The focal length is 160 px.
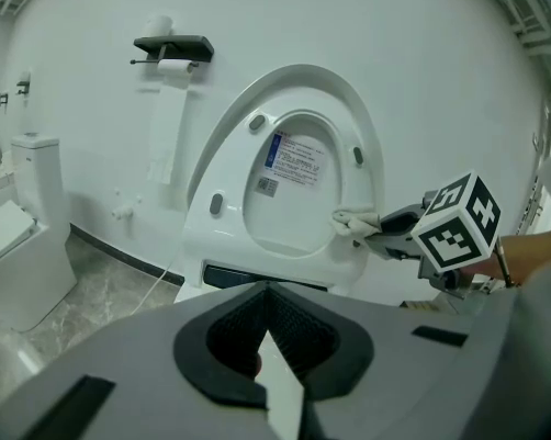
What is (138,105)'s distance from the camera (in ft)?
1.387

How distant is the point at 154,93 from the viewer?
410 mm

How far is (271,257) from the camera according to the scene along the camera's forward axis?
1.057ft

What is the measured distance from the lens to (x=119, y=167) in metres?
0.525

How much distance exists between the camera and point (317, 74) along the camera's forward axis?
30.0 cm

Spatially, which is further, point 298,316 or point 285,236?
point 285,236

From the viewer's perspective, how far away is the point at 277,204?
1.270ft

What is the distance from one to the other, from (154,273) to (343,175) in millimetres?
995

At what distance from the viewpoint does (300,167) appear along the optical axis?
1.222 ft

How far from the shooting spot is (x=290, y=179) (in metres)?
0.377

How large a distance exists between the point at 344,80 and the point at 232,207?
388mm

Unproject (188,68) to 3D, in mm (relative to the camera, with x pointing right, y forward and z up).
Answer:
(-248, 325, 435)

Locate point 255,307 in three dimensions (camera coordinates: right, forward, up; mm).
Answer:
(-12, 95, -54)

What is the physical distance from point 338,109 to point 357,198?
227 mm

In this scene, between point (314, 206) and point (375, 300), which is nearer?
point (314, 206)

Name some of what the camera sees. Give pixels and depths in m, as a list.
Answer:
- cloth (355, 220): 0.263 m

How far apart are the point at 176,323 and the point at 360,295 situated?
100.2cm

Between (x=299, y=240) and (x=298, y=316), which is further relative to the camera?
(x=299, y=240)
